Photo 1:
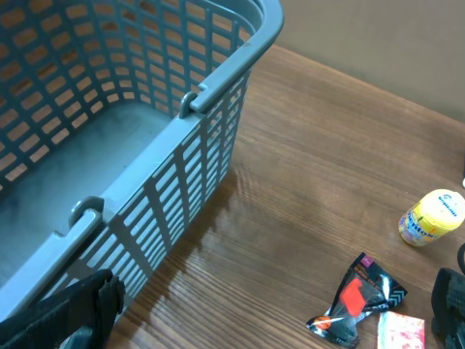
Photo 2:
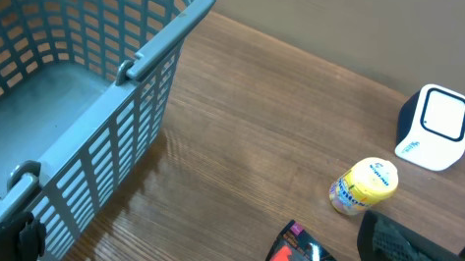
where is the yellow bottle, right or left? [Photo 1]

right

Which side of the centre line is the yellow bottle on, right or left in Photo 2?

right

